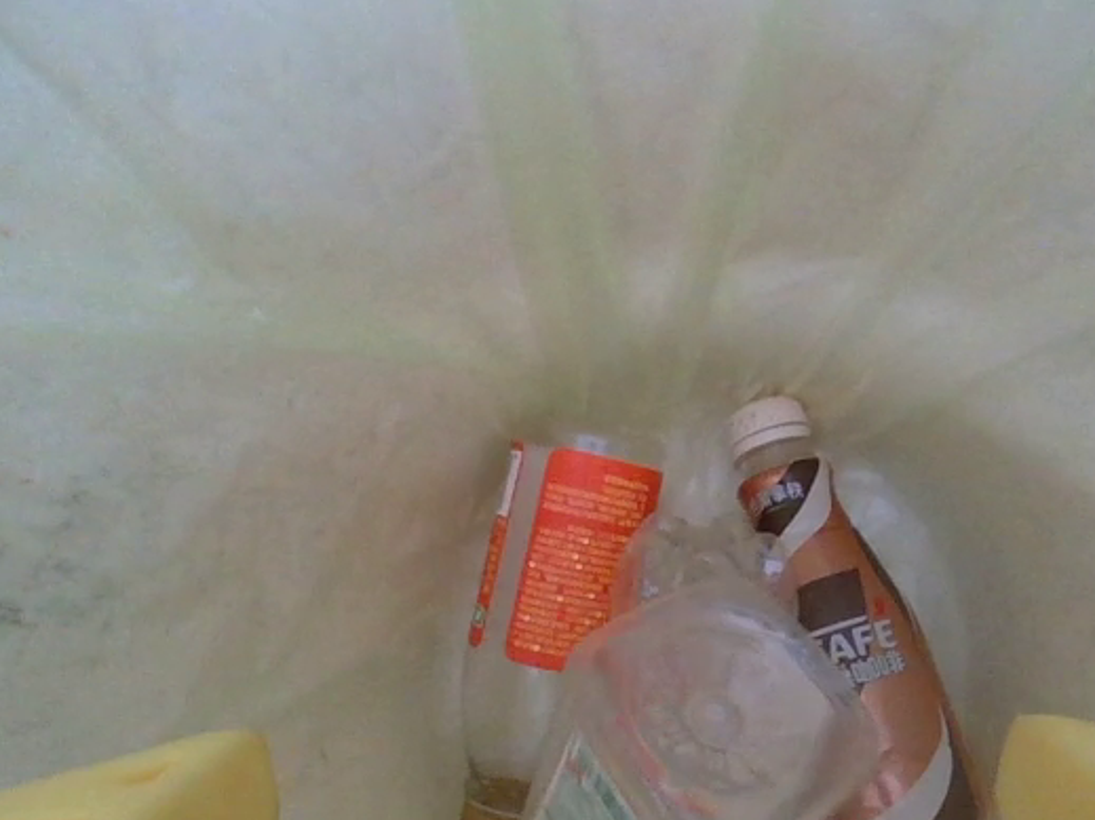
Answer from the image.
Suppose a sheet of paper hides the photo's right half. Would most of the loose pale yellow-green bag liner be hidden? no
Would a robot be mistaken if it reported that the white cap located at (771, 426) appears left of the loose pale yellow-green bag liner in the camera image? yes
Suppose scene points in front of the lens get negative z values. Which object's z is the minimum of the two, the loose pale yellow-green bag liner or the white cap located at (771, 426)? the white cap
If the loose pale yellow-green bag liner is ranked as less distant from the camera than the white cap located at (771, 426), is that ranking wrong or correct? correct
